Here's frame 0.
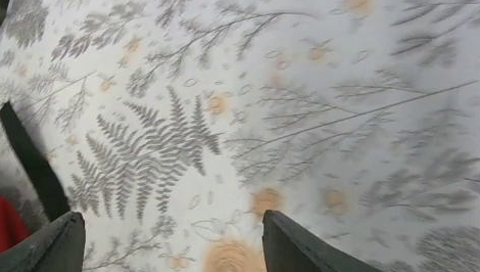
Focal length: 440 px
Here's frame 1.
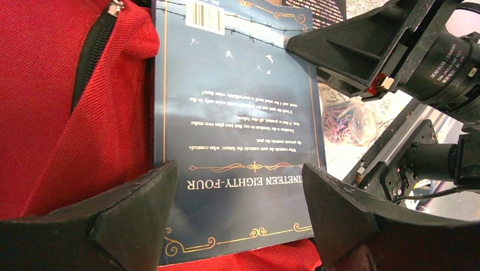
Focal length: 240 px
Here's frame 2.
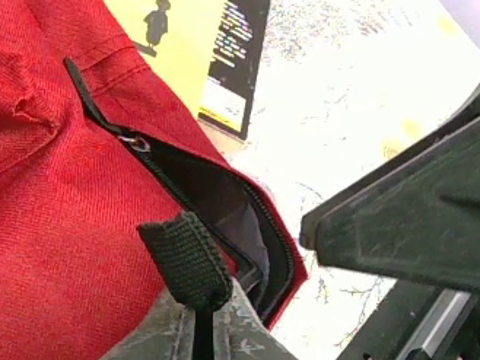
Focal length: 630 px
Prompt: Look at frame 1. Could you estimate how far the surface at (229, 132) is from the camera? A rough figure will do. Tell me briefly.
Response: Looks like 0.18 m.

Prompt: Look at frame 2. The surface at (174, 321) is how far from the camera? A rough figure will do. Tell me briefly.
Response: Roughly 0.11 m.

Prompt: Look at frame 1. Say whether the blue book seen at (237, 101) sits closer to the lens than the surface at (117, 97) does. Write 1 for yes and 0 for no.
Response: 0

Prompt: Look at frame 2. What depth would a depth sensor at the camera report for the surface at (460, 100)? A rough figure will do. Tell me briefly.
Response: The camera is 0.60 m from the surface at (460, 100).

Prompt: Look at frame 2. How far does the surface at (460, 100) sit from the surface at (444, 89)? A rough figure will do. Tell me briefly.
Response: Approximately 0.02 m.

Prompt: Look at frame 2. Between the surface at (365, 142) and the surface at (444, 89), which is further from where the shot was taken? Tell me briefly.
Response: That's the surface at (444, 89).

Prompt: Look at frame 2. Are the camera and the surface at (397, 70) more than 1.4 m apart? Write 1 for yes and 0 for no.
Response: 0

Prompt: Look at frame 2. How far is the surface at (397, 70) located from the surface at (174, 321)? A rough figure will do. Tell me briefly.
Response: approx 0.50 m

